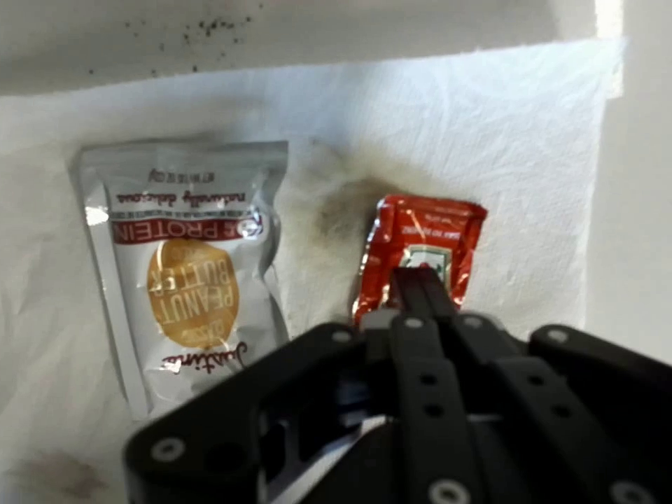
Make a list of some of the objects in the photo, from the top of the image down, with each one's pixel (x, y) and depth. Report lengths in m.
- red ketchup packet: [441, 235]; 0.177 m
- peanut butter packet: [184, 237]; 0.173 m

